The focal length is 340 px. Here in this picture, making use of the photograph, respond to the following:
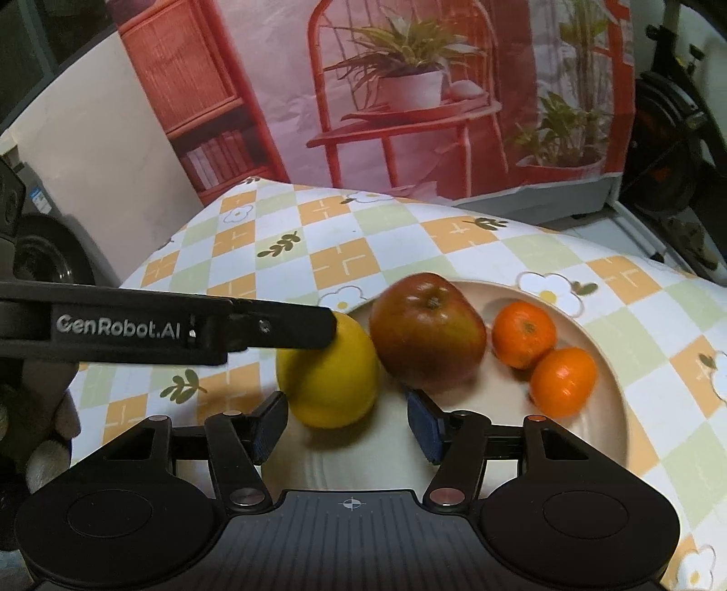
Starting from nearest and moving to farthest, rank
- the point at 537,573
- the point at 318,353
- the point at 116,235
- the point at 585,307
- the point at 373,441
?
the point at 537,573, the point at 318,353, the point at 373,441, the point at 585,307, the point at 116,235

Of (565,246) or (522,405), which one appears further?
(565,246)

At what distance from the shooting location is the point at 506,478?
135 mm

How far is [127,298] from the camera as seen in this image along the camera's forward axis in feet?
0.242

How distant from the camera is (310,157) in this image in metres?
0.686

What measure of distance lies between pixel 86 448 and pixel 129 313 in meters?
0.274

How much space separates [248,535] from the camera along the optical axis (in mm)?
48

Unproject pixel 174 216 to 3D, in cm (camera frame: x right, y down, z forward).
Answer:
(-60.3, -35.4, 103.2)

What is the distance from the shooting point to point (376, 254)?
0.299 m

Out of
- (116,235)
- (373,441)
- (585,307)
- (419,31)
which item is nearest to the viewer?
(373,441)

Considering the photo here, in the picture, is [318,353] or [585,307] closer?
[318,353]

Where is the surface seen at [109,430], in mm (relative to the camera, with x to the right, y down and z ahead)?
(-214, 101, 237)

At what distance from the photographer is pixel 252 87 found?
1.788 feet

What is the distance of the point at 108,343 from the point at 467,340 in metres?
0.149

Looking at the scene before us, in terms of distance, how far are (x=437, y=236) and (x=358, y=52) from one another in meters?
0.512

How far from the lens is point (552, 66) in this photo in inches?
21.40

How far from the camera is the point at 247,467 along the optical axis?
68mm

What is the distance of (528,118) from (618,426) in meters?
0.829

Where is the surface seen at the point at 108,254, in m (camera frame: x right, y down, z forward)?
(-0.931, -0.248, 1.060)

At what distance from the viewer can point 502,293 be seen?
204mm

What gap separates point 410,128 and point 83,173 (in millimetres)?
1049

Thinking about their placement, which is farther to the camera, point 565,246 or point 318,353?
point 565,246

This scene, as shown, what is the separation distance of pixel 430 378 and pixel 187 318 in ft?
0.405
